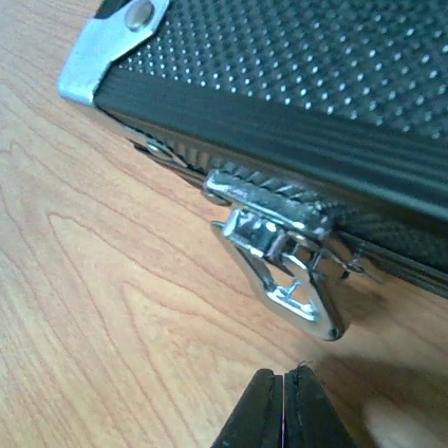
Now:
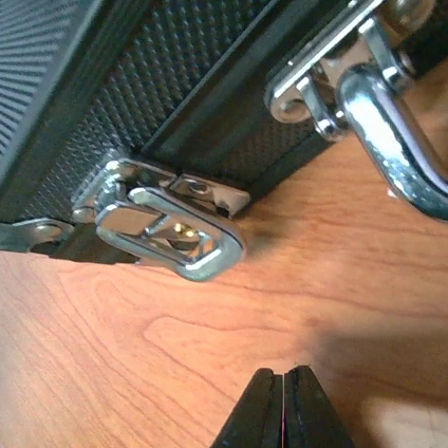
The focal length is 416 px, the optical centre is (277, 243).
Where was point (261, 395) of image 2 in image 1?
on the gripper
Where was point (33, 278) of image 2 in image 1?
[56, 249]
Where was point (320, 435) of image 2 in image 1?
on the gripper
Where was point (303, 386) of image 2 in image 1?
on the gripper
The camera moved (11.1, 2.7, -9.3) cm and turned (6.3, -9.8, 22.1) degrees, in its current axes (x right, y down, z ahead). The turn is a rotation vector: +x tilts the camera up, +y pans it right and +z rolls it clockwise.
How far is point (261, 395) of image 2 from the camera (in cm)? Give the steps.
In image 1: it moves with the camera, so can't triangulate
Depth by eye ≈ 8.2 cm
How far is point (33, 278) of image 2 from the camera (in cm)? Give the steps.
In image 1: (56, 249)
Lens distortion: small
Without the rotation = (56, 249) rotated by (-6.3, 9.8, -22.1) degrees = (161, 358)
Disparity in x = 161 − 33 = 128 px
Pixels from centre = 161 − 277 = -116 px
Depth = (focal length × move right − pixels from centre × move ahead) ÷ disparity = (416 × 11.1 − (-116) × (-9.3)) ÷ 128 = (4617.6 − 1078.8) ÷ 128 = 3538.8 ÷ 128 = 27.6 cm
